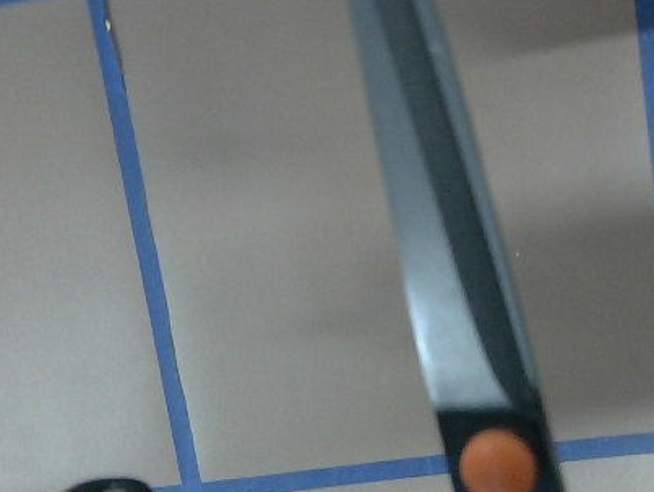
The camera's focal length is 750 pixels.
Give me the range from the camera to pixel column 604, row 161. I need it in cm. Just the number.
33.8
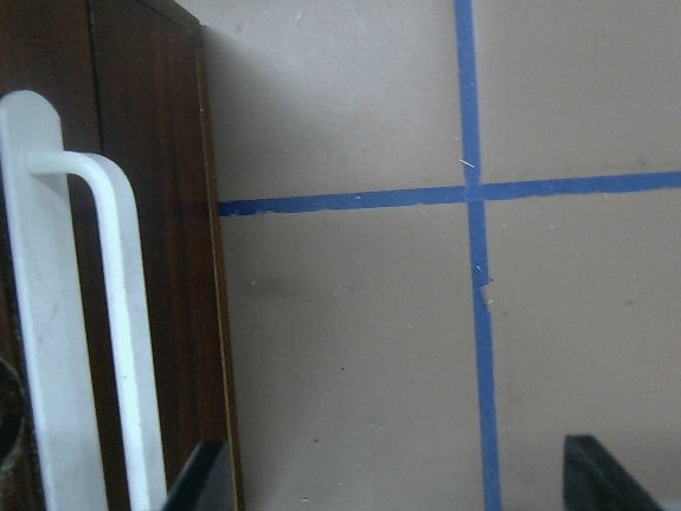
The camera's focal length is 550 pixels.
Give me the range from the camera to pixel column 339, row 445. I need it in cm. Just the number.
35.0
